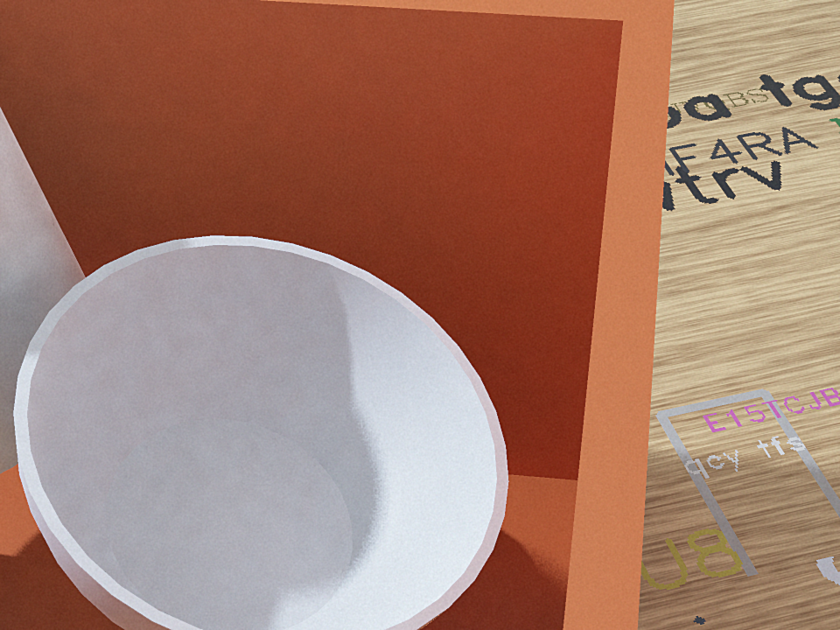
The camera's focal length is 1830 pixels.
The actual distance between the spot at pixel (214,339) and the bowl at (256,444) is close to 30 mm.
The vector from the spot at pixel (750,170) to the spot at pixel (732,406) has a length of 136 mm.
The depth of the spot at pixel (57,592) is 545 mm.
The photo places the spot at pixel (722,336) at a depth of 634 mm.
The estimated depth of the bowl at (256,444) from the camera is 480 mm.
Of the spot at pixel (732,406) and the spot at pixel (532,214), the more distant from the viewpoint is the spot at pixel (732,406).
